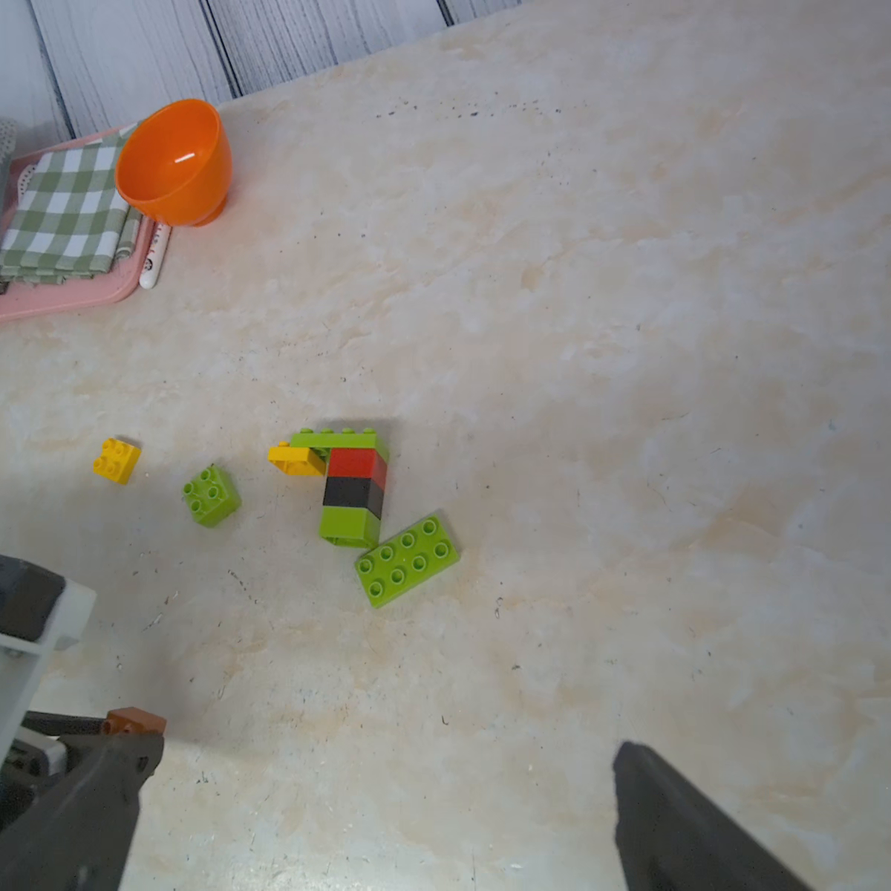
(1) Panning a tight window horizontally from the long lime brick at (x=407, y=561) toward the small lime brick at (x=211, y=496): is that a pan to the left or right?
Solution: Left
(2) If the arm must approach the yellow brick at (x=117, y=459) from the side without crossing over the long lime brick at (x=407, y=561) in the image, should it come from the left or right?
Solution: Left
